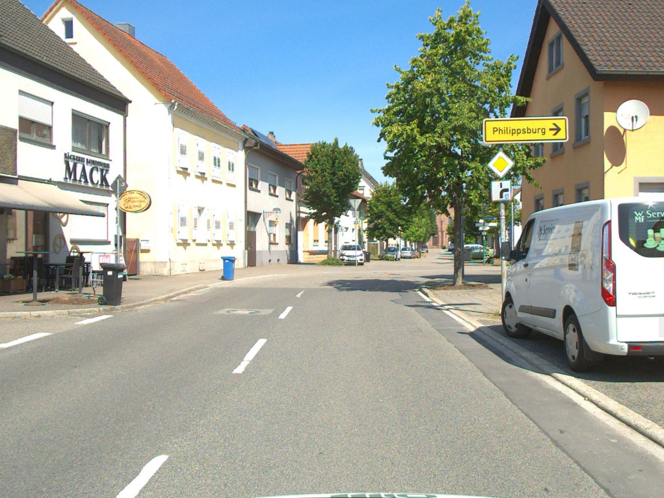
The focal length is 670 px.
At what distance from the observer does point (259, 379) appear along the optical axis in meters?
7.70

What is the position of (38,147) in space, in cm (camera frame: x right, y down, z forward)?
(-872, -289, 2011)

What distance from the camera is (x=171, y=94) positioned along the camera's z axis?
2993cm

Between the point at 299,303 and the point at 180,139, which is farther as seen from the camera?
the point at 180,139

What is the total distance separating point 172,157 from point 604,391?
83.2ft

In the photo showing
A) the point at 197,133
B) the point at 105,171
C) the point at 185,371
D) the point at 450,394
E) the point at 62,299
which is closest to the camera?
the point at 450,394

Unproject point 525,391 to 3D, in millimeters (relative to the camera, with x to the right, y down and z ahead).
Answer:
(2051, 1436, 7059)

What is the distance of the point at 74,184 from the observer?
21.9 m

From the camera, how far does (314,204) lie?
45361 mm

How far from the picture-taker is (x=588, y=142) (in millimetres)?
20692

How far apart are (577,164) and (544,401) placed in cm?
1672

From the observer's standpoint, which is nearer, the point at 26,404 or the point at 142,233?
the point at 26,404

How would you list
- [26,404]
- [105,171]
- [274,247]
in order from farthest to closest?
1. [274,247]
2. [105,171]
3. [26,404]

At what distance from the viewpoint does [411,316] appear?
47.7 feet

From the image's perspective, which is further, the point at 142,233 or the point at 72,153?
the point at 142,233

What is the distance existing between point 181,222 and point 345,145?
18.0 metres

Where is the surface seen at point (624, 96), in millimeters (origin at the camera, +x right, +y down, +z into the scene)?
(8602, -4286, 19505)

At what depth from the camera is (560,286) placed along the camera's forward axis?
853cm

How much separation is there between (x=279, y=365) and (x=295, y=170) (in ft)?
138

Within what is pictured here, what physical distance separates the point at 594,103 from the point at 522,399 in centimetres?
1598

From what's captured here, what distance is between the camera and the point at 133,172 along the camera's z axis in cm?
2943

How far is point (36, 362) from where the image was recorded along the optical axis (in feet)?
29.1

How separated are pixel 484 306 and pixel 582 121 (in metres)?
8.94
